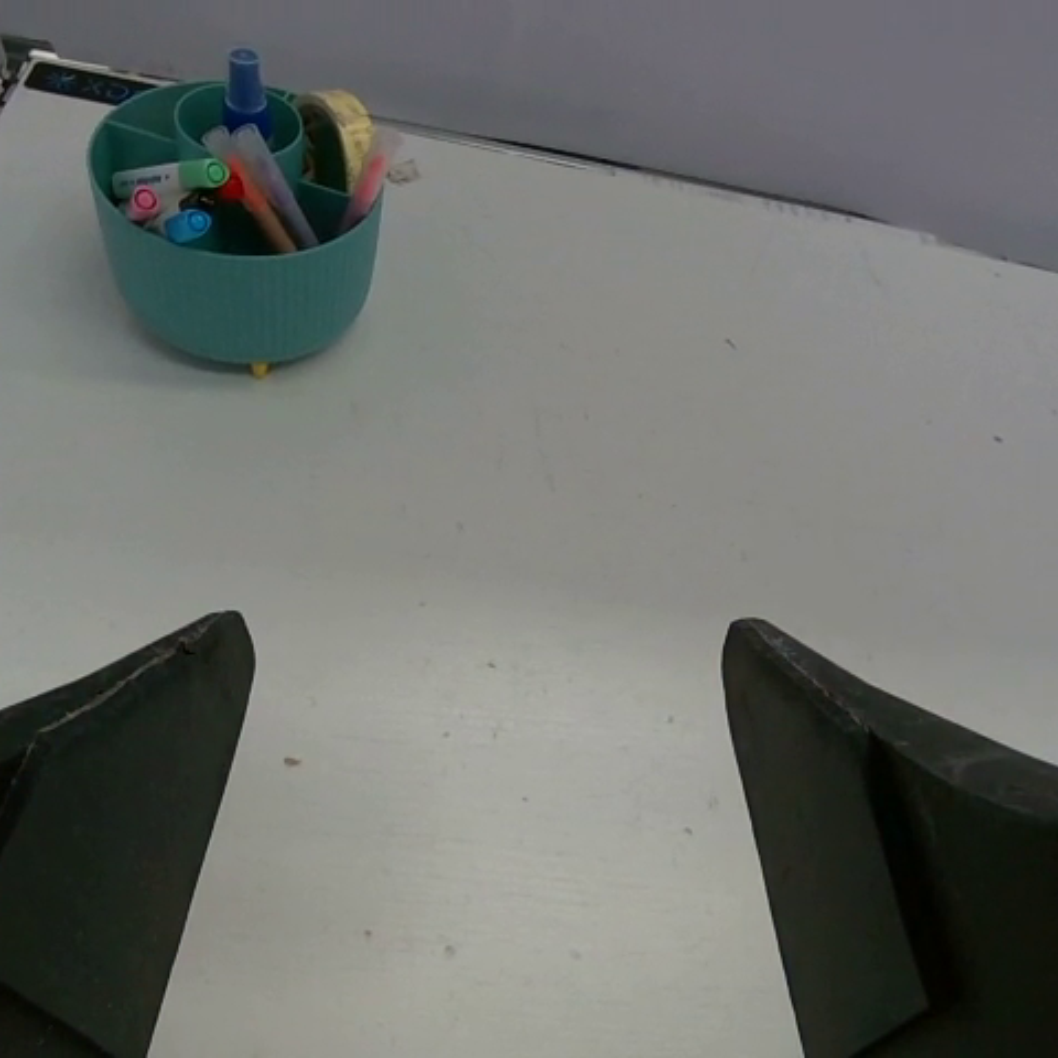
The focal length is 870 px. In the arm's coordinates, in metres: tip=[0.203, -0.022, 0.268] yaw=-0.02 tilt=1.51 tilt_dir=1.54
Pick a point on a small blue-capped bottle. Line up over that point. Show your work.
Small blue-capped bottle: pixel (245, 104)
Where the gripper would land: (349, 933)
Offset right in the image ≈ -0.104 m
Offset up in the image ≈ 0.338 m
Image right, in the arm's axes = (cos(yaw), sin(yaw)) = (cos(-0.02), sin(-0.02)) = (1.000, -0.020)
Image up, in the arm's axes = (-sin(yaw), cos(yaw)) = (0.020, 1.000)
Move = offset right × image right + offset up × image up = -0.104 × (1.000, -0.020) + 0.338 × (0.020, 1.000) = (-0.097, 0.340) m
New position = tip + move = (0.203, -0.022) + (-0.097, 0.340) = (0.106, 0.318) m
Length of the move = √((-0.097)² + 0.340²) = 0.354 m
Lined up already (within 0.02 m)? 0.354 ≥ 0.02, so no
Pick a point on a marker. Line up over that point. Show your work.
Marker: pixel (181, 175)
Where the gripper would land: (349, 933)
Offset right in the image ≈ -0.125 m
Offset up in the image ≈ 0.297 m
Image right, in the arm's axes = (cos(yaw), sin(yaw)) = (cos(-0.02), sin(-0.02)) = (1.000, -0.020)
Image up, in the arm's axes = (-sin(yaw), cos(yaw)) = (0.020, 1.000)
Move = offset right × image right + offset up × image up = -0.125 × (1.000, -0.020) + 0.297 × (0.020, 1.000) = (-0.119, 0.299) m
New position = tip + move = (0.203, -0.022) + (-0.119, 0.299) = (0.084, 0.277) m
Length of the move = √((-0.119)² + 0.299²) = 0.322 m
Lined up already (within 0.02 m)? 0.322 ≥ 0.02, so no
